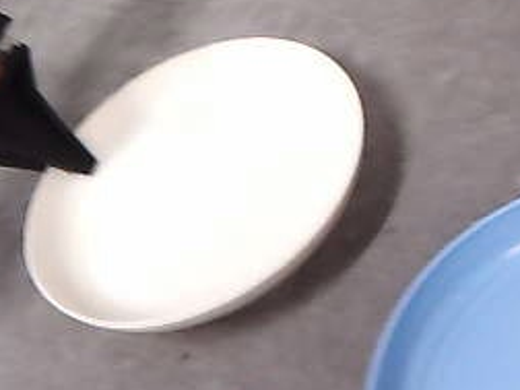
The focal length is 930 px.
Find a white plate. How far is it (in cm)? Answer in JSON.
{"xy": [230, 147], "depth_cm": 52.2}
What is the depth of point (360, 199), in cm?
46.9
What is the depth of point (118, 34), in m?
0.660
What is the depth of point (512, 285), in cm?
39.1
